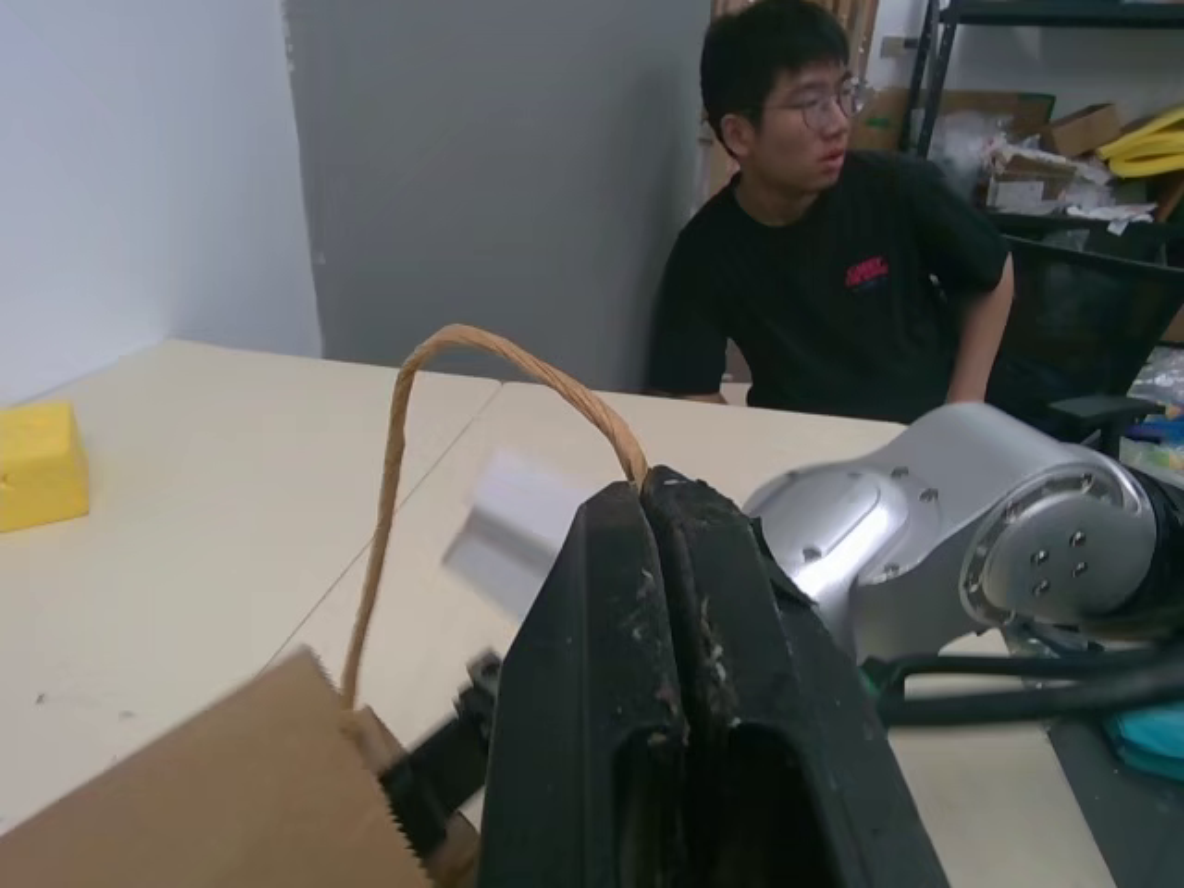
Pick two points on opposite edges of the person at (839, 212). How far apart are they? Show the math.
Real size ≈ 38.9 cm
Endpoints: (714, 195), (1000, 235)
Size in pixels = √((1000 − 714)² + (235 − 195)²) = 289 px
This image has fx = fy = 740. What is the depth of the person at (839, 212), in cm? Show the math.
Depth = focal length × real size / size in pixels = 740 × 38.9 / 289 = 99.6 cm
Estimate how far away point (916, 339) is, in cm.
102.4
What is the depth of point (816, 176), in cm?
90.5
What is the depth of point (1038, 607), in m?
0.204
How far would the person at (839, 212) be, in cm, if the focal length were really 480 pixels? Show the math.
Depth = focal length × real size / size in pixels = 480 × 38.9 / 289 = 64.6 cm
